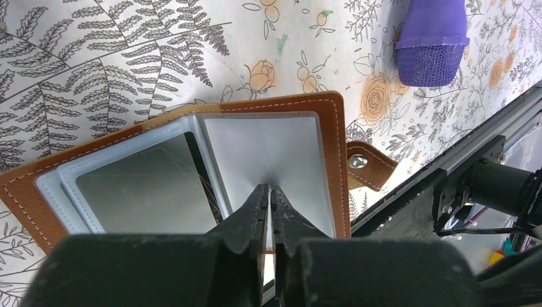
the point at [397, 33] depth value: 22.5 cm.
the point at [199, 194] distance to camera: 14.8 cm.
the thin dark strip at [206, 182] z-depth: 15.0 cm.
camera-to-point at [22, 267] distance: 12.0 cm.
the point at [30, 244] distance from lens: 12.0 cm.
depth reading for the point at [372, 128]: 24.1 cm.
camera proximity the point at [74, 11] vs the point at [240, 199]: The point at [74, 11].
